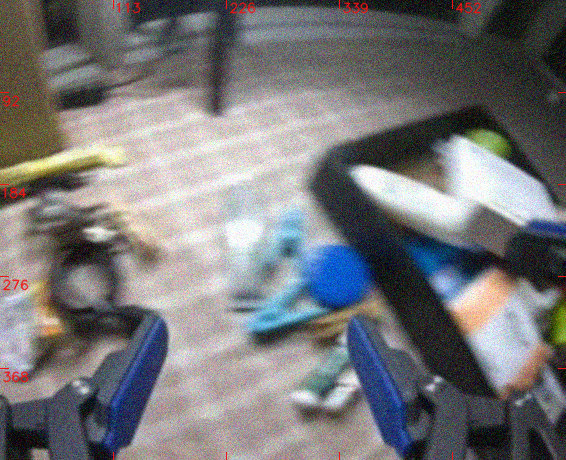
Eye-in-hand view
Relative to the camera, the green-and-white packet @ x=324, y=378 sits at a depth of 20.0cm.
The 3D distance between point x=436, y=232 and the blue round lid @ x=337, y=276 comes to 9.3cm.
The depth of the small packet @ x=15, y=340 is 16.3cm.
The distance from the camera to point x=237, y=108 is 31.6cm.
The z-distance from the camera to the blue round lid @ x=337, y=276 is 24.2cm.
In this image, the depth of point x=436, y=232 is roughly 25.2cm.
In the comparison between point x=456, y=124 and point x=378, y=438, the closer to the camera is point x=378, y=438.
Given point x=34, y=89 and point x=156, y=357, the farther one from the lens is point x=34, y=89.
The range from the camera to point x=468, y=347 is 19.0cm.
